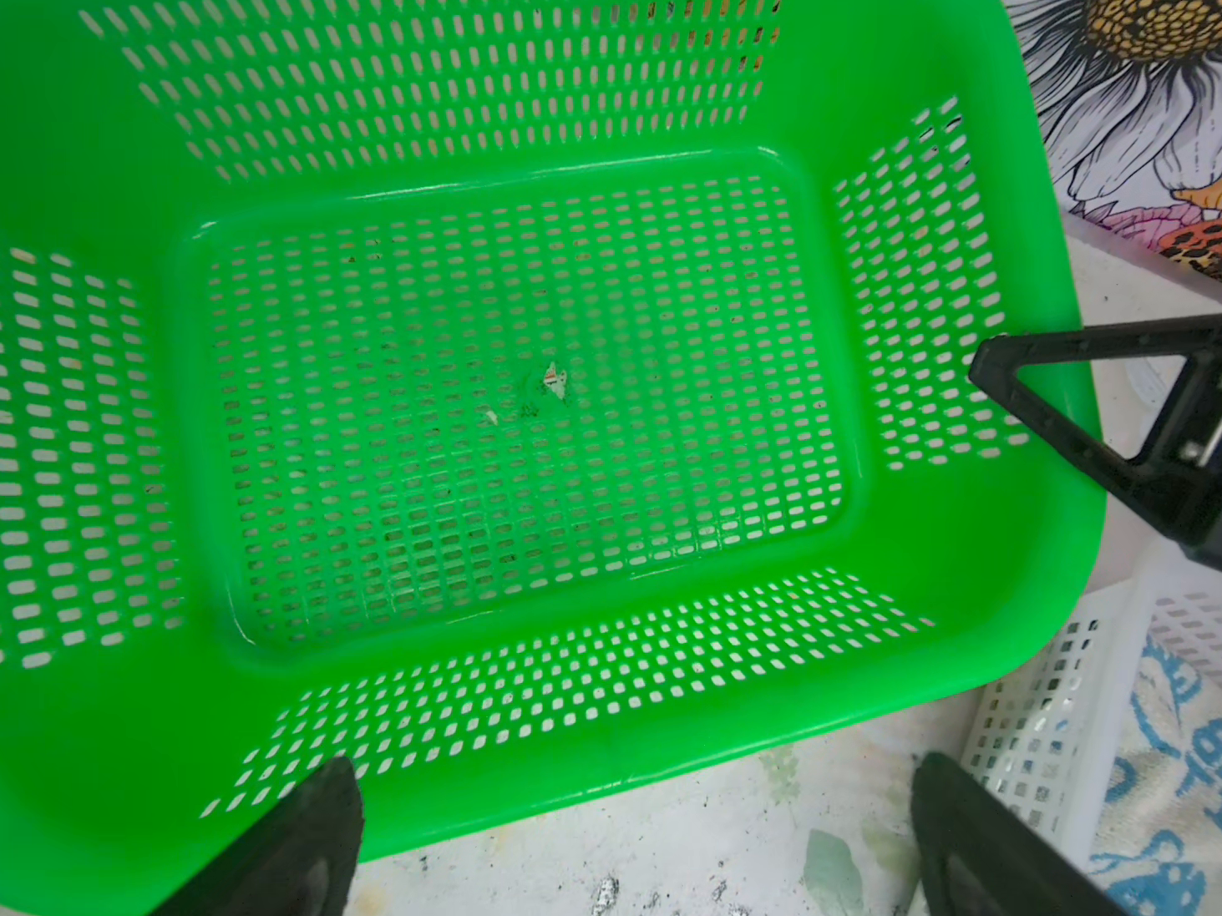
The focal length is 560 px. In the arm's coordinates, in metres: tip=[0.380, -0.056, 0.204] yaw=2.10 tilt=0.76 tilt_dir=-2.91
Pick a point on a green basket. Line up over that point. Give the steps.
Green basket: at (428, 421)
Spot straight below the gripper: (554, 712)
Error right in the image ≈ -0.053 m
Error up in the image ≈ 0.114 m
Image right, in the arm's axes = (cos(yaw), sin(yaw)) = (cos(2.10), sin(2.10)) = (-0.505, 0.863)
Image up, in the arm's axes = (-sin(yaw), cos(yaw)) = (-0.863, -0.505)
Move = error right · image right + error up · image up = -0.053 · (-0.505, 0.863) + 0.114 · (-0.863, -0.505) = (-0.072, -0.103) m
Target = tip + move = (0.380, -0.056) + (-0.072, -0.103) = (0.308, -0.159) m
Distance to move = √((-0.072)² + (-0.103)²) = 0.126 m
Lined up before the move (within 0.02 m)? 0.126 ≥ 0.02, so no
